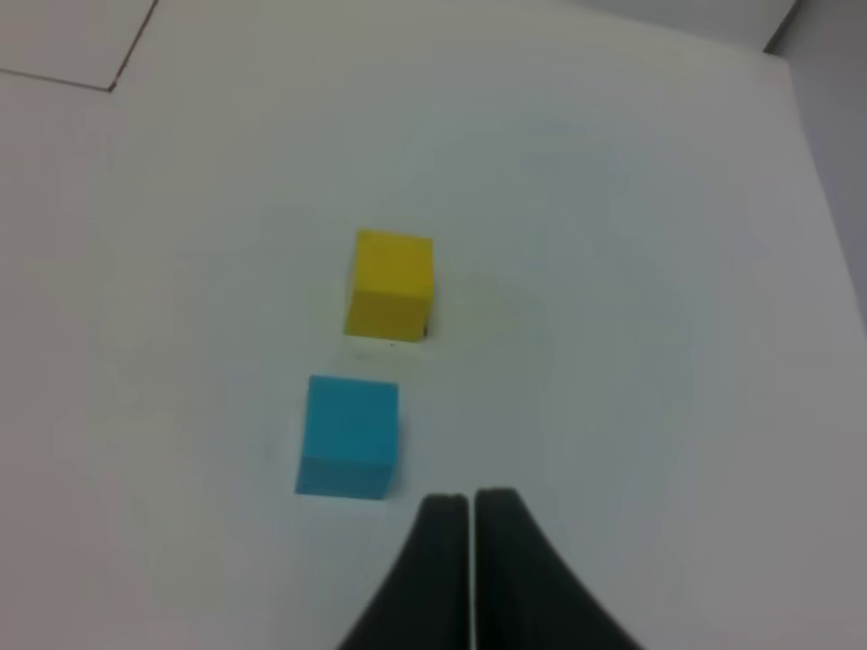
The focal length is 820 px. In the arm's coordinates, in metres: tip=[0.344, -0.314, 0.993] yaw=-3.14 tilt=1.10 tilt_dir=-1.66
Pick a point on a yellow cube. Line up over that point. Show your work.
Yellow cube: at (393, 274)
Spot straight below the gripper: below the image
Gap right in the image ≈ 0.019 m
Gap up in the image ≈ 0.229 m
Image right, in the arm's axes = (cos(yaw), sin(yaw)) = (cos(-3.14), sin(-3.14)) = (-1.000, -0.002)
Image up, in the arm's axes = (-sin(yaw), cos(yaw)) = (0.002, -1.000)
Move = gap right * image right + gap up * image up = 0.019 * (-1.000, -0.002) + 0.229 * (0.002, -1.000) = (-0.019, -0.229) m
Goal = tip + move = (0.344, -0.314) + (-0.019, -0.229) = (0.325, -0.543) m
Distance to move = sqrt((-0.019)^2 + (-0.229)^2) = 0.230 m
Already lined up (within 0.02 m)? 0.230 >= 0.02, so no
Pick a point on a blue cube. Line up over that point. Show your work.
Blue cube: at (350, 429)
Spot straight below the gripper: below the image
Gap right in the image ≈ 0.003 m
Gap up in the image ≈ 0.140 m
Image right, in the arm's axes = (cos(yaw), sin(yaw)) = (cos(-3.14), sin(-3.14)) = (-1.000, -0.002)
Image up, in the arm's axes = (-sin(yaw), cos(yaw)) = (0.002, -1.000)
Move = gap right * image right + gap up * image up = 0.003 * (-1.000, -0.002) + 0.140 * (0.002, -1.000) = (-0.003, -0.140) m
Goal = tip + move = (0.344, -0.314) + (-0.003, -0.140) = (0.341, -0.454) m
Distance to move = sqrt((-0.003)^2 + (-0.140)^2) = 0.140 m
Already lined up (within 0.02 m)? 0.140 >= 0.02, so no
